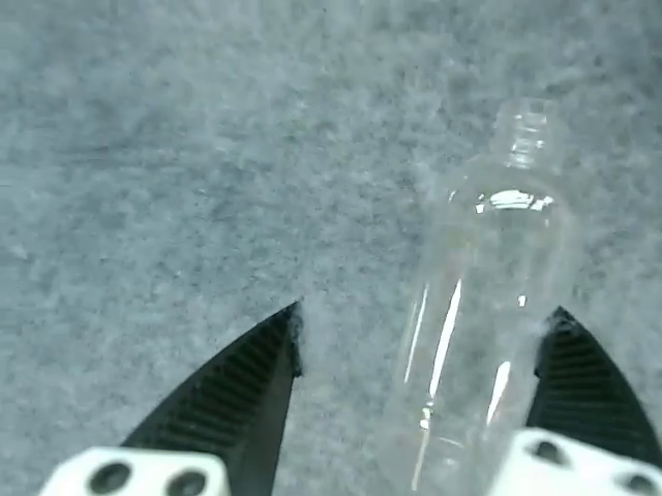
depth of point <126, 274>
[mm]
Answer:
~168 mm
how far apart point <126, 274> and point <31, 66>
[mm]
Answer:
~82 mm
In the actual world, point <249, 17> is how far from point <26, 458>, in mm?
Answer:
~185 mm
